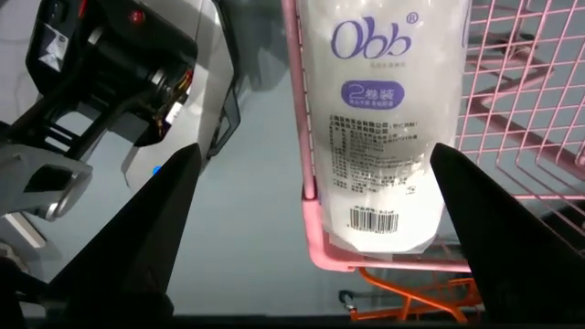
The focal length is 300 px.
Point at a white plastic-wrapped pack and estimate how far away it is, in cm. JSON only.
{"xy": [405, 122], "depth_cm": 12.4}
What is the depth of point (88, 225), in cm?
126.9
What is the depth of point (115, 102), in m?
0.71
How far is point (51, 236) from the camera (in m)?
1.34
